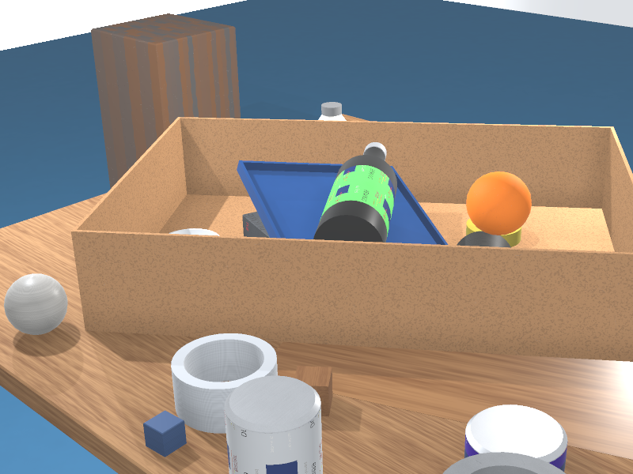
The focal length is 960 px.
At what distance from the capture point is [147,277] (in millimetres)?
1019

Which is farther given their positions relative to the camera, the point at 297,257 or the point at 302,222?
the point at 302,222

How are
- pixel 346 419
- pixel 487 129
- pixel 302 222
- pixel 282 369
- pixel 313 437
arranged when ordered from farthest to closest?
1. pixel 487 129
2. pixel 302 222
3. pixel 282 369
4. pixel 346 419
5. pixel 313 437

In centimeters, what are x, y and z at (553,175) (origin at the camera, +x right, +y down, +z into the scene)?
(32.5, -8.4, 131.6)

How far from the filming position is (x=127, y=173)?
1.16 m

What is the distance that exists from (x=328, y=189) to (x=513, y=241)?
9.56 inches

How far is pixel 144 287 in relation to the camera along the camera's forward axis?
102.4cm

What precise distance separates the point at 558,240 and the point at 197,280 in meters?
0.49

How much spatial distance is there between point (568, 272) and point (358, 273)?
0.21 m

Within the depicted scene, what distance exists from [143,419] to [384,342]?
26.4 centimetres

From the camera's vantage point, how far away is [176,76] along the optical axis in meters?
2.68

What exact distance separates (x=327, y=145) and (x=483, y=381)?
0.51 meters

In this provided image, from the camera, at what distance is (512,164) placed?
1318mm

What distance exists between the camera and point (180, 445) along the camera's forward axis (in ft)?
2.82

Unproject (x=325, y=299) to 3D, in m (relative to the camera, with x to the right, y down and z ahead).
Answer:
(0.009, 0.064, 0.997)

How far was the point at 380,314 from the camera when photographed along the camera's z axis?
3.263 ft

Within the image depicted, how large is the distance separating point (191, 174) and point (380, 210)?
1.436ft

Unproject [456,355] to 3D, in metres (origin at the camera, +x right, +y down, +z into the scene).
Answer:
(0.145, 0.123, 0.991)

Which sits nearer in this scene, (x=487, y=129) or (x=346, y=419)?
(x=346, y=419)

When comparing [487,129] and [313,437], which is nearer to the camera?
[313,437]

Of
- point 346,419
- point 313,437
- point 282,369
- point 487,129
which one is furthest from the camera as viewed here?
point 487,129

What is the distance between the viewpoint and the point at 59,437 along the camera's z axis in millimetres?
2080

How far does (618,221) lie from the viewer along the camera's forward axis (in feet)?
3.87
